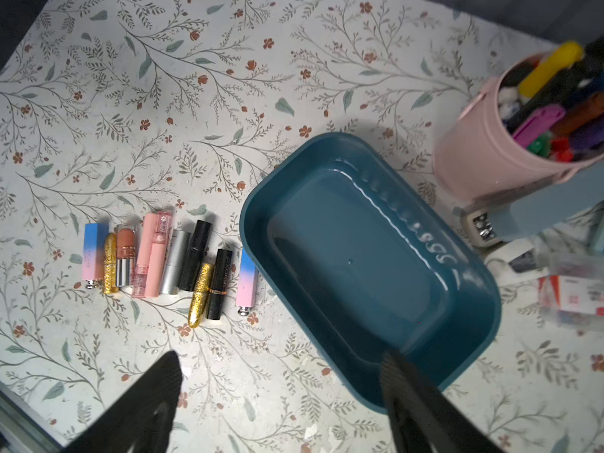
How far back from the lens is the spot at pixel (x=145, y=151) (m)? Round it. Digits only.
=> 0.35
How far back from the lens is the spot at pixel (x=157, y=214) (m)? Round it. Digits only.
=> 0.32
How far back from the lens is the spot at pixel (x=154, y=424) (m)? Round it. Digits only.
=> 0.08
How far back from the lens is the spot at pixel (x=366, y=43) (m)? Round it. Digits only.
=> 0.36
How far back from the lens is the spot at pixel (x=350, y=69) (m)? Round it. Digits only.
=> 0.35
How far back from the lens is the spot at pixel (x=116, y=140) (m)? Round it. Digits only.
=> 0.36
